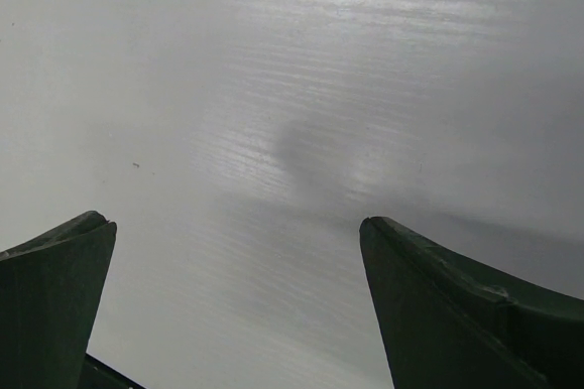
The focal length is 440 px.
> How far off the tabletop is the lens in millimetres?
The camera is 178 mm above the tabletop.
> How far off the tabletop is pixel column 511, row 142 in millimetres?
Pixel column 511, row 142 is 0 mm above the tabletop.
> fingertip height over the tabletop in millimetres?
The fingertips are 54 mm off the tabletop.
